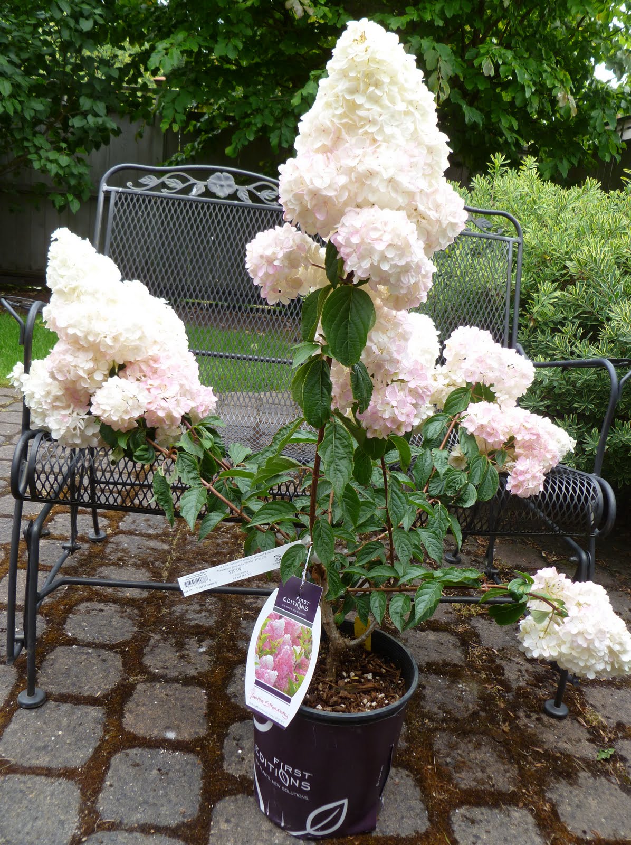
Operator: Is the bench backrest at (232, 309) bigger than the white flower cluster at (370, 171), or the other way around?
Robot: The bench backrest
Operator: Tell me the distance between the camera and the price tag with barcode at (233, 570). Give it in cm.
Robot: 144 centimeters
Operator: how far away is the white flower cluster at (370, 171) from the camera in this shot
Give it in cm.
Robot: 112 centimeters
